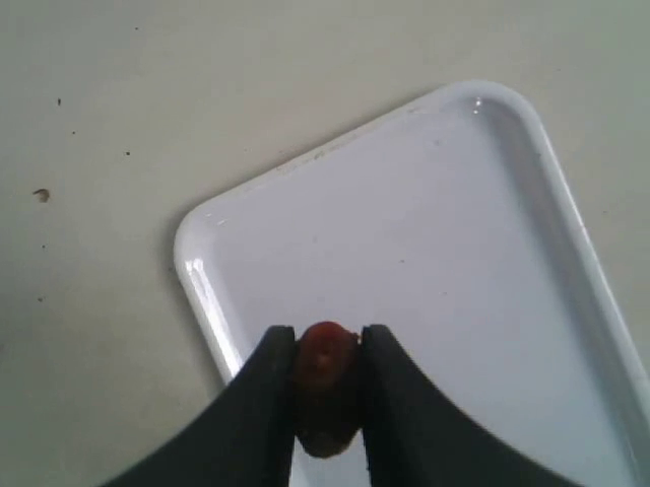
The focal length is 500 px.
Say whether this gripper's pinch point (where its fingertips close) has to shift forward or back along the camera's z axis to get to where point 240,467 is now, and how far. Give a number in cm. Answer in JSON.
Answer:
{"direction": "back", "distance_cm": 5.6}

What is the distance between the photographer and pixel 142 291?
0.972ft

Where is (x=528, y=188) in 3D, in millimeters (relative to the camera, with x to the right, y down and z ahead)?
(90, -16, 220)

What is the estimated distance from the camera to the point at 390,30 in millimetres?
229

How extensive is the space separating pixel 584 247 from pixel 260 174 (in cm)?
15.5

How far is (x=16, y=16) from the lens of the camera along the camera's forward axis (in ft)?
0.97

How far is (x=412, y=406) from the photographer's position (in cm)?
8.1

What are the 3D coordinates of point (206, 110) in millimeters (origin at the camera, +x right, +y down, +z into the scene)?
(-61, -60, 265)

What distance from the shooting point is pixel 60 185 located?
30.3 centimetres

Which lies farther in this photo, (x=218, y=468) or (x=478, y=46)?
(x=478, y=46)

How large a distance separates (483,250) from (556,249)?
3.0cm

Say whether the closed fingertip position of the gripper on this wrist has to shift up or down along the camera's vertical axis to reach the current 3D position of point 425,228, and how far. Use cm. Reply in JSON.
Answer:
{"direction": "up", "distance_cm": 3.1}

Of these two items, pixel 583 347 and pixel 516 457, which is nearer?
pixel 516 457

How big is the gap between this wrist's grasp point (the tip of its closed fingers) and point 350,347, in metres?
0.01

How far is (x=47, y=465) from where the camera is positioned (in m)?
0.34

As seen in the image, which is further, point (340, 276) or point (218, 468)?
point (340, 276)

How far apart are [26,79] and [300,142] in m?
0.18

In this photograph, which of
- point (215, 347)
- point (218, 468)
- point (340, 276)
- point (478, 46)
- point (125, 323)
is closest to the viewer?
point (218, 468)

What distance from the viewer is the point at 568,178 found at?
21.7cm

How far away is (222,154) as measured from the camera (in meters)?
0.27

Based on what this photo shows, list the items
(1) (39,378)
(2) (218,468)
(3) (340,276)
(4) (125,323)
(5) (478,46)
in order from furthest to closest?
(1) (39,378) > (4) (125,323) > (3) (340,276) > (5) (478,46) > (2) (218,468)

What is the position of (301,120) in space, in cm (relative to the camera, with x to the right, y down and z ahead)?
(-1.1, -5.2, 24.9)

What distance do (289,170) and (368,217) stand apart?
46mm

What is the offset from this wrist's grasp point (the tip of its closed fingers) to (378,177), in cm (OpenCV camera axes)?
(2.5, -5.6, 12.0)

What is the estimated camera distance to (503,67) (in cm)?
21.7

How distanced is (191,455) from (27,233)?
0.30m

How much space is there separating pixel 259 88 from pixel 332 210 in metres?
0.07
